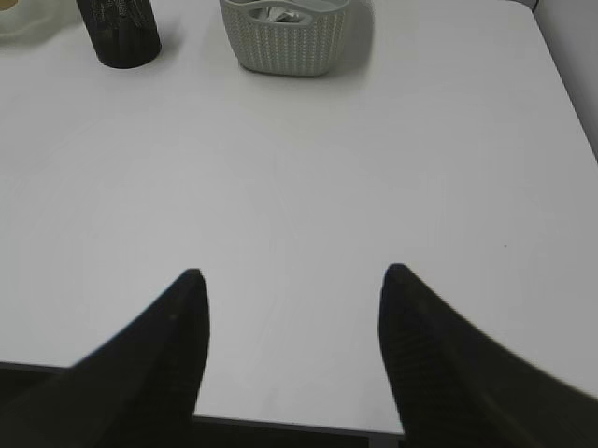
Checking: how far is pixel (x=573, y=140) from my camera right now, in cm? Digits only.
46.7
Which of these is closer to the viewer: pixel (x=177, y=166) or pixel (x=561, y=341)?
pixel (x=561, y=341)
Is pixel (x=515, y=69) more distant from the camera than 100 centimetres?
no
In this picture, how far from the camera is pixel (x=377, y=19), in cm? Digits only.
60.8
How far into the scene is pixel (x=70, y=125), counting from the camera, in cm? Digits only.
48.0
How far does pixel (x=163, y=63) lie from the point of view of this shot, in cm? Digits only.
54.8
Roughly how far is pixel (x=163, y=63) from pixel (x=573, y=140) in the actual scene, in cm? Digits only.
45.7
